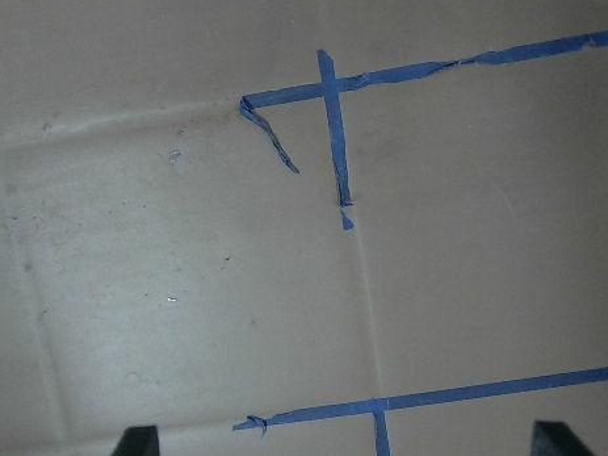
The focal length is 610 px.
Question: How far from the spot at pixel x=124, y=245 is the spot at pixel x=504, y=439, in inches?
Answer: 12.9 in

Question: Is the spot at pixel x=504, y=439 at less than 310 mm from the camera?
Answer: No

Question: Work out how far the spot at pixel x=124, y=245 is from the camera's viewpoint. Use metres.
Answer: 0.457 m

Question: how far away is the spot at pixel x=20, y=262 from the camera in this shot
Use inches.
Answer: 18.2 in

